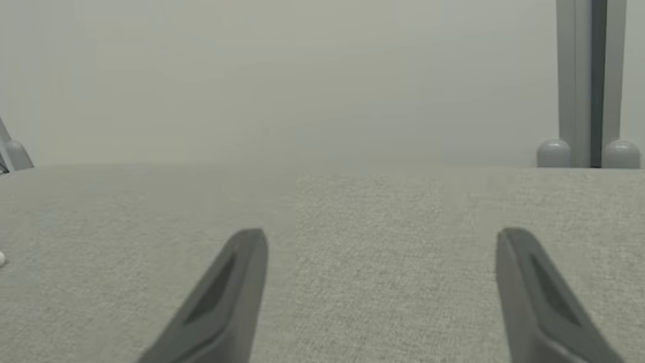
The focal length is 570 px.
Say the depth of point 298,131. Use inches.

I'd say 31.0 inches.

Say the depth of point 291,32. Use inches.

I'd say 28.2 inches.

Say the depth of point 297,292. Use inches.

I'd say 10.3 inches.

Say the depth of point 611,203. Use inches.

I'd say 11.1 inches.

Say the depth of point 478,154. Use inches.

I'd say 26.7 inches.

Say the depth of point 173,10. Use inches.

I'd say 30.8 inches.

